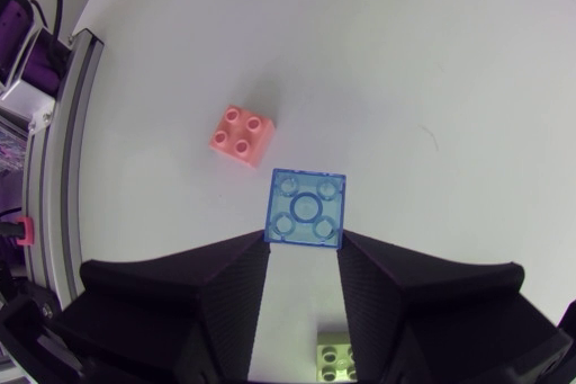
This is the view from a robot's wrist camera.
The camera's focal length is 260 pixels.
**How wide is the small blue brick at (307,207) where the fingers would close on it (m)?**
around 0.030 meters

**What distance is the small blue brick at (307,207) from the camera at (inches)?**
around 4.0 inches

